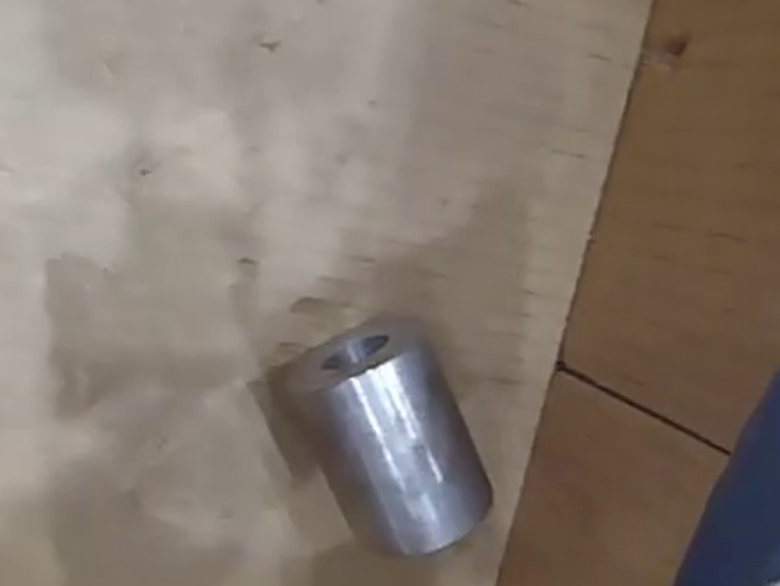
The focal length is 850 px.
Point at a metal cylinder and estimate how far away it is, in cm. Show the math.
Pixel: (389, 450)
Edges: (337, 335), (444, 548)
Size in the image = √((444 − 337)² + (548 − 335)²) = 238 px
Actual size ≈ 5.9 cm
Distance = focal length × actual size ÷ size in the image = 850 × 5.9 ÷ 238 = 21.1 cm
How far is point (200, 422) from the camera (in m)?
0.222
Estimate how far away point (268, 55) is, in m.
0.203
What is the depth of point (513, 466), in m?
0.254
